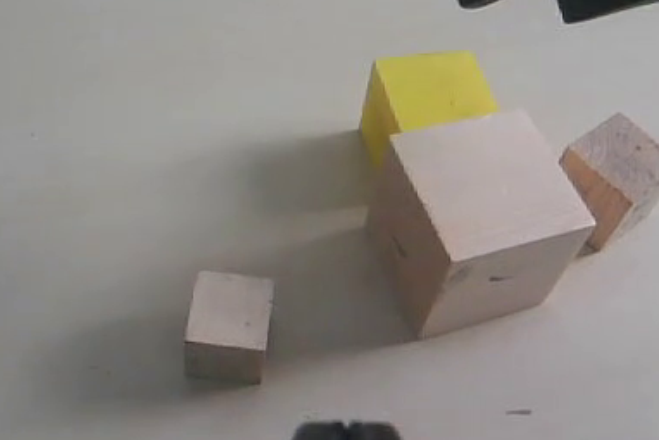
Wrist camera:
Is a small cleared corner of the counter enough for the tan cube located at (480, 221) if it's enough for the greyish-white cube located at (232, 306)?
No
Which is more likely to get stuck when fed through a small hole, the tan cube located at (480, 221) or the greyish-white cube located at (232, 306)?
The tan cube
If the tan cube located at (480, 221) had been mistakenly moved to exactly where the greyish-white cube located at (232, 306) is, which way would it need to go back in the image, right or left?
Right
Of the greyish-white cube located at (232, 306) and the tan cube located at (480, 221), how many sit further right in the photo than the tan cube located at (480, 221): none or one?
None
